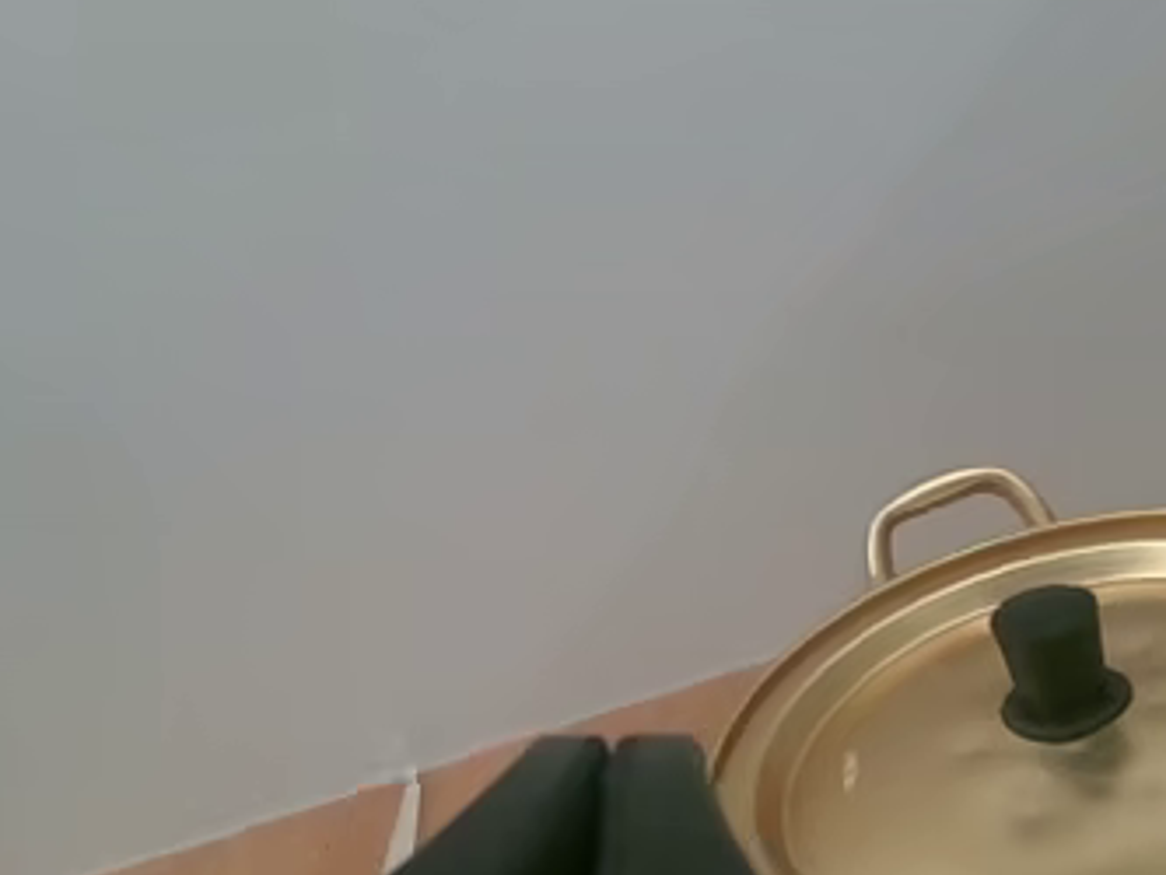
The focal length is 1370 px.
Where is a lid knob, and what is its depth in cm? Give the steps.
Pixel: (1066, 694)
Edge pixels: (1053, 585), (1071, 738)
Span in pixels = √((1071 - 1053)² + (738 - 585)²) = 154 px
Physical span ≈ 3.2 cm
Depth = focal length · physical span / span in pixels = 1370 · 3.2 / 154 = 28.5 cm
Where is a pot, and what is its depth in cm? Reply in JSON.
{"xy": [1118, 799], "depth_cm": 26.5}
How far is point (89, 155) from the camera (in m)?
0.422
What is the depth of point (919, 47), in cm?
43.5
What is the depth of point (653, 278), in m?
0.456
